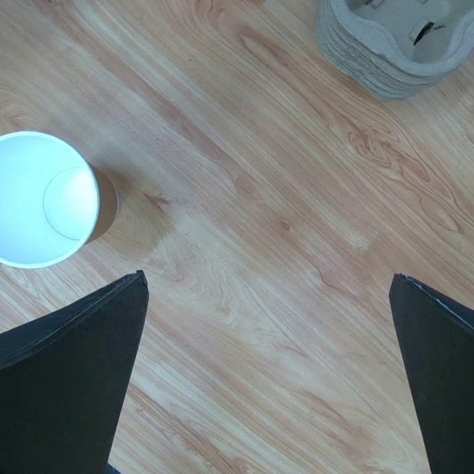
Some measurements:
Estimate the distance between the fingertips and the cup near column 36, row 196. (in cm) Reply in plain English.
Distance from the fingertips to the cup near column 36, row 196: 27.9 cm.
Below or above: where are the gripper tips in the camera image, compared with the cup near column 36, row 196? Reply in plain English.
In the camera image, the gripper tips are below the cup near column 36, row 196.
